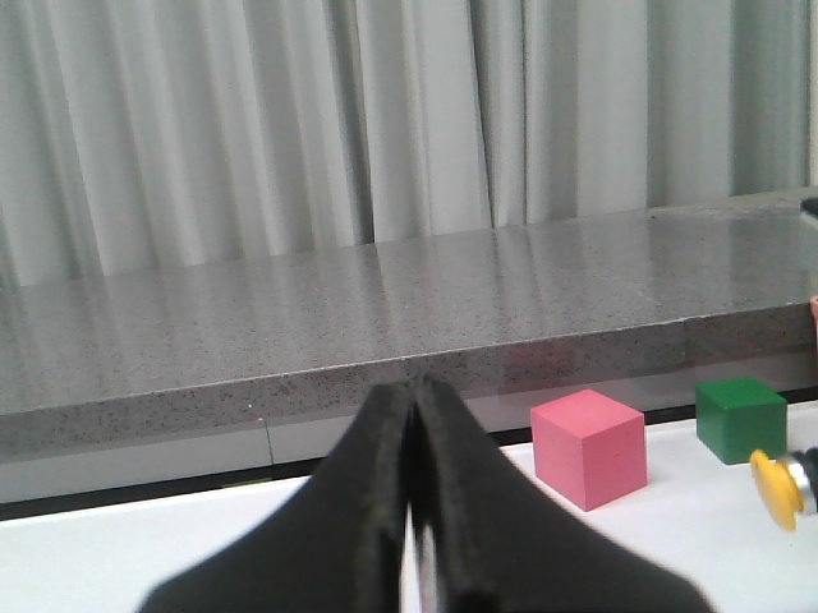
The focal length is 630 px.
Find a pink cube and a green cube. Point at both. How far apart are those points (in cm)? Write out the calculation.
Pink cube: at (589, 434), depth ≈ 45.4 cm
Green cube: at (739, 414), depth ≈ 48.8 cm
Offset in the image plane ≈ 12.5 cm
Depth offset = 48.8 - 45.4 = 3.4 cm
Total distance = √(offset in the image plane² + depth offset²) = √(12.5² + 3.4²) = 13.0 cm
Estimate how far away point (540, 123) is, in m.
1.148
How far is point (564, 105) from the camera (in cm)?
117.9
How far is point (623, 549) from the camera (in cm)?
6.6
